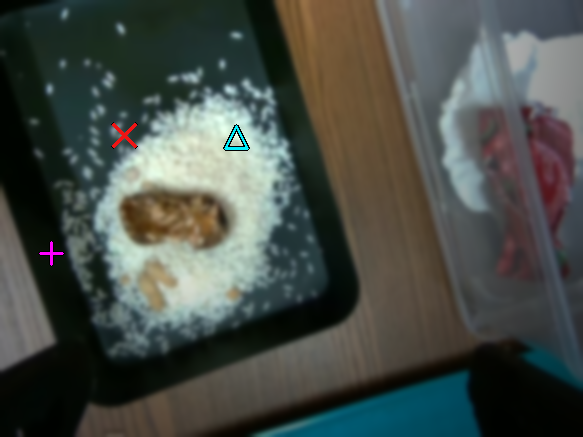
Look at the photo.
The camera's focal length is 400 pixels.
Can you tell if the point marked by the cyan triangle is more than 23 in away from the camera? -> No
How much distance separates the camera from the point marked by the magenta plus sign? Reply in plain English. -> The point marked by the magenta plus sign has a depth from the camera of 9.6 in.
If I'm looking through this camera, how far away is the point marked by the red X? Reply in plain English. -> The camera sees the point marked by the red X at a depth of 10.5 in.
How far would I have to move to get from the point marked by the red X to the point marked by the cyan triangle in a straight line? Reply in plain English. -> The distance from the point marked by the red X to the point marked by the cyan triangle is 3.0 in.
